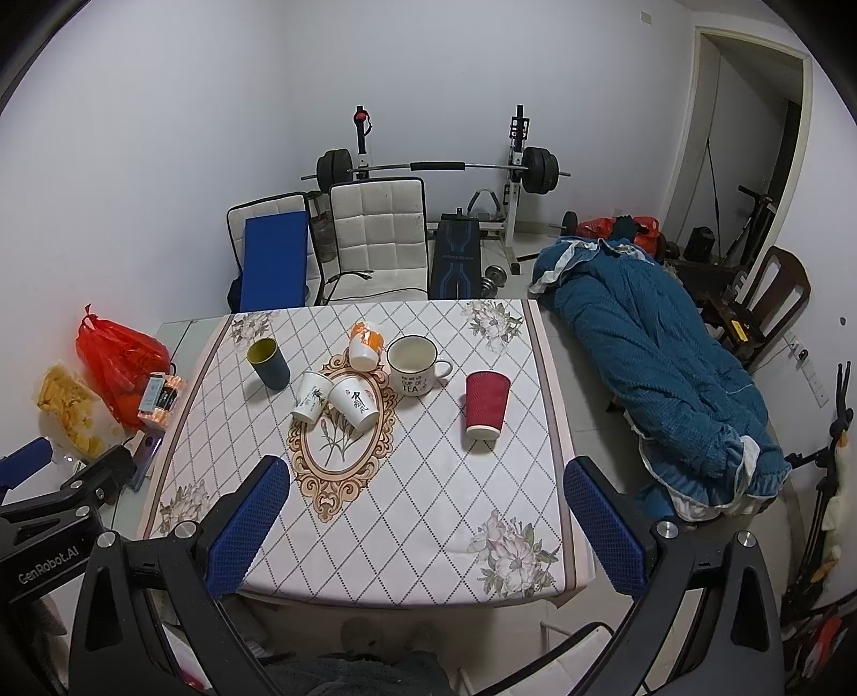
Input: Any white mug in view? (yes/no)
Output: Yes.
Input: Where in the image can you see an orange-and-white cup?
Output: (365, 343)
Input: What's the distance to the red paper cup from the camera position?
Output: Roughly 569 mm.
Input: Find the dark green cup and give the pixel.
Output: (268, 363)
